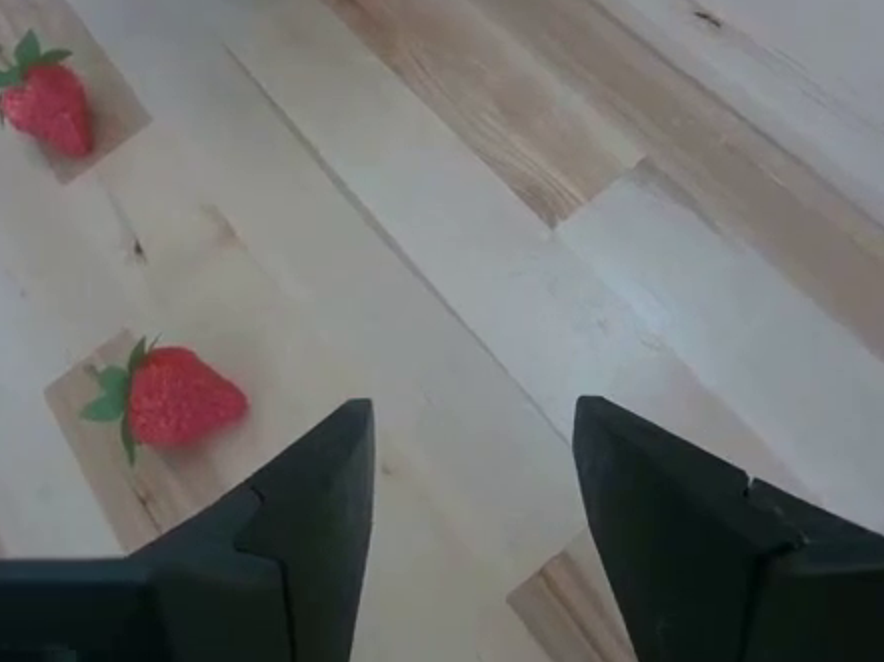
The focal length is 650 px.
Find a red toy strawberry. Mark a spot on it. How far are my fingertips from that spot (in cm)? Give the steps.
Where the fingertips would meet: at (480, 422), depth ≈ 10.9 cm
Red toy strawberry: at (41, 89), depth ≈ 25.2 cm
Ahead = object depth − fingertip depth = 25.2 − 10.9 = 14.3 cm
Right of the fingertips ≈ -15.8 cm
Down from the fingertips ≈ -10.5 cm
Distance = √(ahead² + right² + down²) = √(14.3² + (-15.8)² + (-10.5)²) = 23.8 cm
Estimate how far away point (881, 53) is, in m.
0.228
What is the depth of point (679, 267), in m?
0.213
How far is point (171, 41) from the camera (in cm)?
28.4
